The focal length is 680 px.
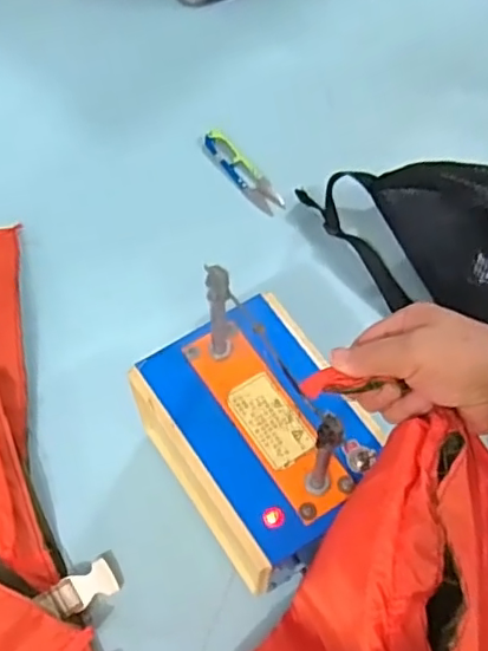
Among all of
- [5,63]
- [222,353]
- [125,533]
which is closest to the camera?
[222,353]

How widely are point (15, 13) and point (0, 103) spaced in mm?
124

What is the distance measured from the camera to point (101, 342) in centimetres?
63.7

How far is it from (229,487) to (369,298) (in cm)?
27.4

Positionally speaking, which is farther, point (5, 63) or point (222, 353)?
point (5, 63)

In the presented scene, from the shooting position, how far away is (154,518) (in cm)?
55.1

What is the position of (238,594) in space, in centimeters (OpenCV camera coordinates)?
(-0.5, 21.6, 51.2)

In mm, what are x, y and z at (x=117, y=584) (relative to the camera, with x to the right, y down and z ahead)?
(-102, 209, 515)

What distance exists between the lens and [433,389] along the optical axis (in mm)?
351

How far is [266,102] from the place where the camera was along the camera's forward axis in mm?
788

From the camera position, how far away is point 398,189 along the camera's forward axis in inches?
26.76

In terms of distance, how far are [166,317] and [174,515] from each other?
0.197 metres

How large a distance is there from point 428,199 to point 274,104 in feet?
0.719

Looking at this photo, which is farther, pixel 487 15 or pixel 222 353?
pixel 487 15

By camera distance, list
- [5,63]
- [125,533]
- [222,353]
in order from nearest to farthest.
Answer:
[222,353], [125,533], [5,63]

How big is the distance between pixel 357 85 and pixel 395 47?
66 mm

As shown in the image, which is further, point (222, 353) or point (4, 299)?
point (4, 299)

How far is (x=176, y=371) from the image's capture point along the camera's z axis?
488 mm

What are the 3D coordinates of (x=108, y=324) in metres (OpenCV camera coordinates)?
(-0.129, 0.003, 0.647)

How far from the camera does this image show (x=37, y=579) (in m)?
0.495

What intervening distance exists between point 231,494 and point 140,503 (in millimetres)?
147

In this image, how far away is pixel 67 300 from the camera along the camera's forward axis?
2.135ft

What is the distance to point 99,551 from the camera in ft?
1.744
